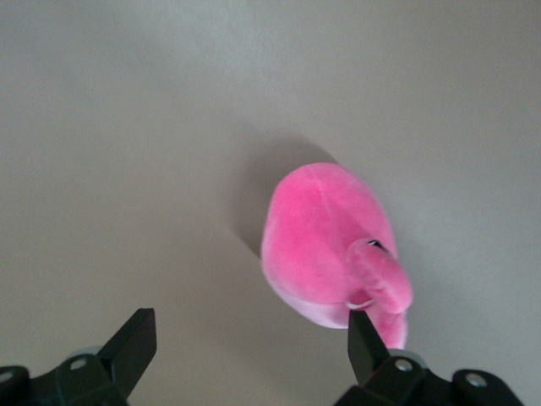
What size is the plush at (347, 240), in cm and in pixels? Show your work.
Real span ≈ 14.4 cm
Edge pixels: (320, 325), (366, 184)
Span in pixels = √((366 − 320)² + (325 − 184)²) = 148 px
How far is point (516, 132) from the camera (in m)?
0.37
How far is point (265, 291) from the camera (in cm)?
44.7
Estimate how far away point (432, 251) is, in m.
0.42
